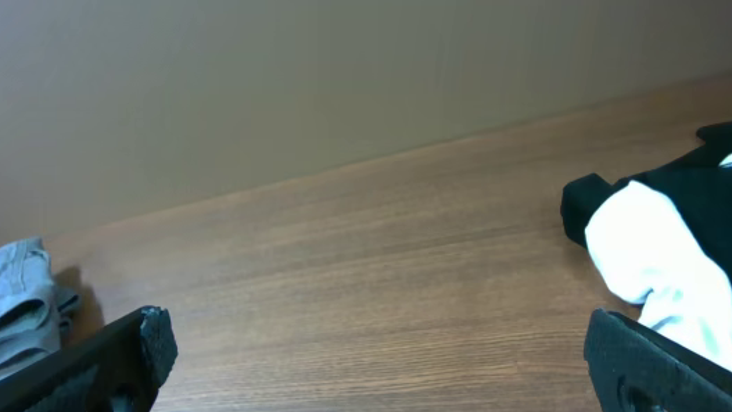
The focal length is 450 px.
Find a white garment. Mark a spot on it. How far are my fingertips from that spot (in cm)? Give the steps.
Where the fingertips would meet: pixel (379, 330), depth ≈ 9.5 cm
White garment: pixel (659, 272), depth ≈ 28.3 cm
Forward = object depth - fingertip depth = 28.3 - 9.5 = 18.8 cm
Right of the fingertips ≈ 17.7 cm
Down from the fingertips ≈ 3.4 cm
Straight-line distance = sqrt(forward^2 + right^2 + down^2) = sqrt(18.8^2 + 17.7^2 + 3.4^2) = 26.0 cm
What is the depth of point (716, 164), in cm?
38.9
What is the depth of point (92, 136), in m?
0.69
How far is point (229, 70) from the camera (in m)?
0.61
